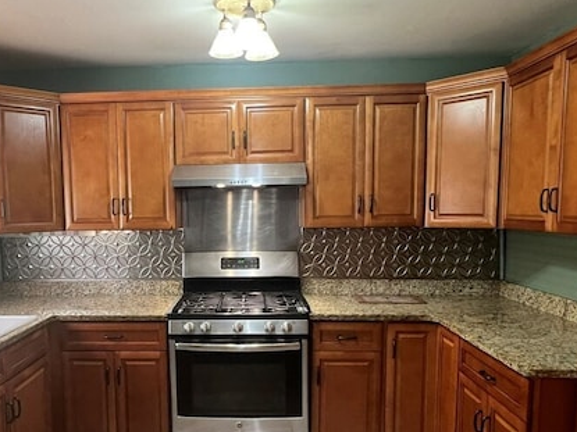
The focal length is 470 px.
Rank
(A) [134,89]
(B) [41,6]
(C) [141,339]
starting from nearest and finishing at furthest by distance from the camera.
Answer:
(B) [41,6], (C) [141,339], (A) [134,89]

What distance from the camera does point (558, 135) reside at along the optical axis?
7.48 feet

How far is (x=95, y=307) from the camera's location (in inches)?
106

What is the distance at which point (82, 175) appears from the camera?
2892 millimetres

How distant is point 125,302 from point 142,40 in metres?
1.57

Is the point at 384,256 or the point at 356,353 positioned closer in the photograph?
the point at 356,353

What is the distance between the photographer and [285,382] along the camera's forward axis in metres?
2.60

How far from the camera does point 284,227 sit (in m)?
3.22

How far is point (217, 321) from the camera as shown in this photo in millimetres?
2554

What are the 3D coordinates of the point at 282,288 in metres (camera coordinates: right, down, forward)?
(-0.05, 0.50, 3.20)

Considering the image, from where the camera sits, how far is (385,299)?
3.07 m

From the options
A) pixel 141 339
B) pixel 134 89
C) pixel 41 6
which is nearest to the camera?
pixel 41 6

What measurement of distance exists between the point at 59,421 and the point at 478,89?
3.03 meters

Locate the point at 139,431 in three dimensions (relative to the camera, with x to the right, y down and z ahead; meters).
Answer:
(-0.86, 1.25, 2.56)

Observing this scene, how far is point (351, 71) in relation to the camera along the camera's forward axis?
129 inches

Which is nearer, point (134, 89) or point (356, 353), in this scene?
point (356, 353)

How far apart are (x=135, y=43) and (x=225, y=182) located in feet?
3.12

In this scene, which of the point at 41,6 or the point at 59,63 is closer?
the point at 41,6

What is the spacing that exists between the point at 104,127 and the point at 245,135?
0.89 meters

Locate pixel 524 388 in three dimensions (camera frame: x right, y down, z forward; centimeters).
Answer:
(87, 65, 183)

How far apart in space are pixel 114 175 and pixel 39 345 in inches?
44.2

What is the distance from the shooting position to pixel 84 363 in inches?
100

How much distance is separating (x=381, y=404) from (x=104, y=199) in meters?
2.08
